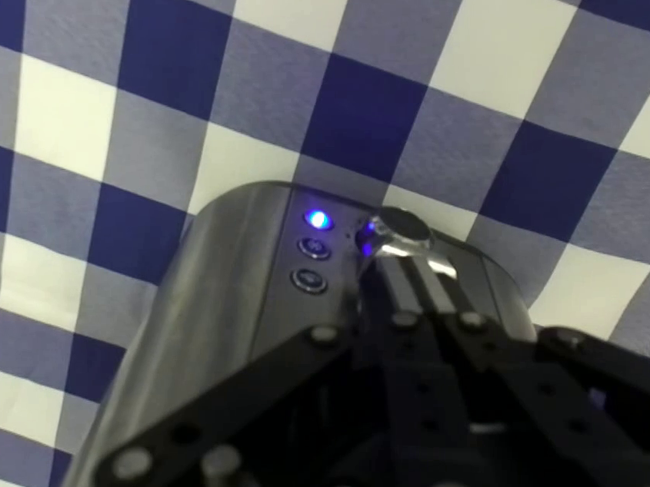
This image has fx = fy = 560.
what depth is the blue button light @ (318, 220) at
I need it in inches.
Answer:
8.1 in
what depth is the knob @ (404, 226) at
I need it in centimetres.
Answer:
19.4 cm
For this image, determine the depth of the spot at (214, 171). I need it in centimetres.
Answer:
24.2 cm
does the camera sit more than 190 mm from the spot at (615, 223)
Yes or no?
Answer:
yes
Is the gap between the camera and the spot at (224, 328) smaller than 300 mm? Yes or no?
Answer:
yes
